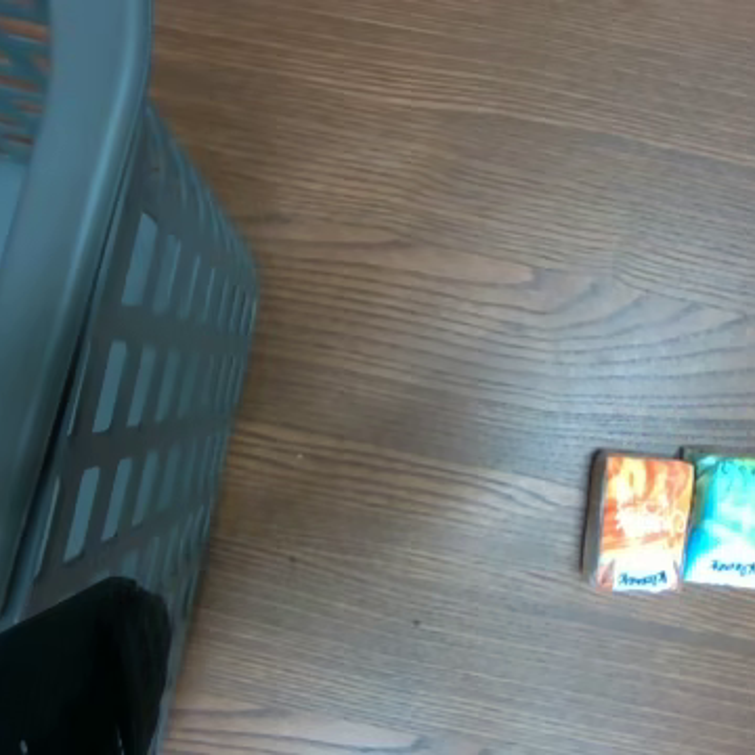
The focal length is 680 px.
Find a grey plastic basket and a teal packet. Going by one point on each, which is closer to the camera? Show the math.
Grey plastic basket: pixel (32, 269), depth ~ 11.6 cm
Teal packet: pixel (737, 493), depth ~ 37.7 cm
Comparison: 11.6 < 37.7
Closer to the camera: grey plastic basket
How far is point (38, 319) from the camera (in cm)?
11.6
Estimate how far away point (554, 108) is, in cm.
41.1
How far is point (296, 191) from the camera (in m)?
0.403
